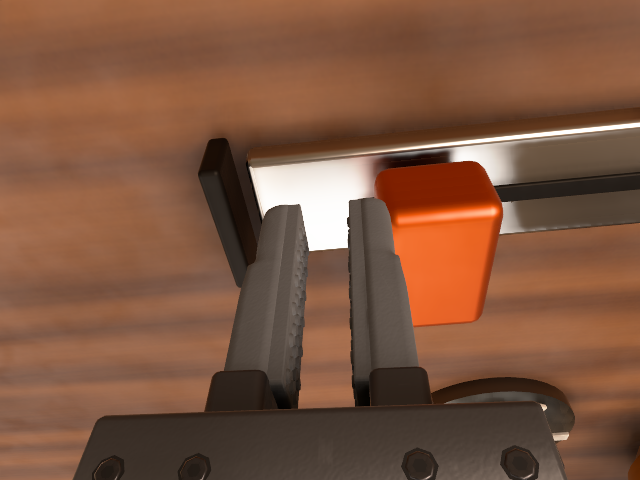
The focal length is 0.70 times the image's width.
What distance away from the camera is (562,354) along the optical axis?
27.3cm

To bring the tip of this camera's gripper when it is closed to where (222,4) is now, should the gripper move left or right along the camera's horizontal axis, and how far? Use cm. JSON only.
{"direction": "left", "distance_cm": 3.2}

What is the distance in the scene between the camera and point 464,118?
6.56 inches

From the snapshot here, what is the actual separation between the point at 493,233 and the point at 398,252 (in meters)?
0.03

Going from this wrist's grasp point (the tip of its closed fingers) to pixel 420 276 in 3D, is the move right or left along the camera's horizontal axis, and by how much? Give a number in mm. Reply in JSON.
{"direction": "right", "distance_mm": 30}

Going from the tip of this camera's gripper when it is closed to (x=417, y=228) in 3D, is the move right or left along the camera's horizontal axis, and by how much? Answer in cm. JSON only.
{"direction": "right", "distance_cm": 2.6}

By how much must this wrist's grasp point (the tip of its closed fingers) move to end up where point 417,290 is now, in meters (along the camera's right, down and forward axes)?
(0.030, 0.021, 0.019)

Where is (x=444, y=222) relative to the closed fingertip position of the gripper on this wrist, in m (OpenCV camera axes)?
(0.034, 0.000, 0.000)

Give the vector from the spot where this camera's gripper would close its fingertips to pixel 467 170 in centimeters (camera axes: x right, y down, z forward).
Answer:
(4.4, -1.7, 1.0)

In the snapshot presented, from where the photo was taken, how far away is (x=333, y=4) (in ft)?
0.46

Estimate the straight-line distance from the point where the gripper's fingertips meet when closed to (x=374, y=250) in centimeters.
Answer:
2.7

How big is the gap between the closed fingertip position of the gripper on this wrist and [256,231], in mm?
79

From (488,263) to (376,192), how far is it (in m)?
0.04

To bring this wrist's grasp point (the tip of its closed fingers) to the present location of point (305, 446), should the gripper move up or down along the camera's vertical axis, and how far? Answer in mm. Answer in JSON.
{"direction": "down", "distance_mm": 34}

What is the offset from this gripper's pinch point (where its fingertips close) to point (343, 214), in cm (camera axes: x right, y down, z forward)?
(0.7, -0.5, 5.1)

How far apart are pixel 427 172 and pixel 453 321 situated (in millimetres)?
55

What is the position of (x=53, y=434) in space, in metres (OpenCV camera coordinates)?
(-0.198, 0.144, 0.336)

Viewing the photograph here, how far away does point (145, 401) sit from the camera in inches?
11.99

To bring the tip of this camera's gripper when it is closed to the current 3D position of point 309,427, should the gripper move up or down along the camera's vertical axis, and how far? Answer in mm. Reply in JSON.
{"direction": "down", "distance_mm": 32}

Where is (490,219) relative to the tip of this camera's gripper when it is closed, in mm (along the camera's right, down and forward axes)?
(46, -1, -1)
